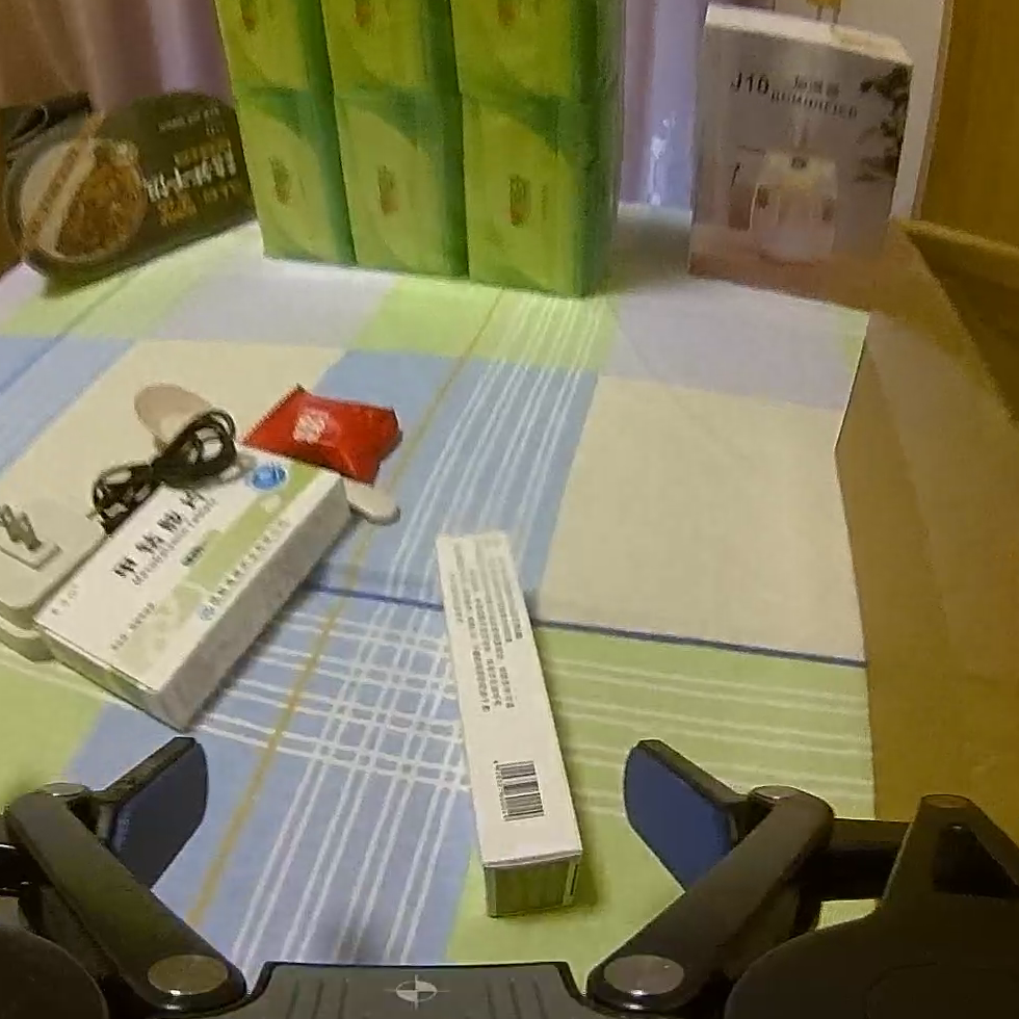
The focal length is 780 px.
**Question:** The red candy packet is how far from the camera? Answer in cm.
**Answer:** 34.9 centimetres.

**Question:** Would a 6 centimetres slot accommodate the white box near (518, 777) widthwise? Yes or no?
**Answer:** Yes.

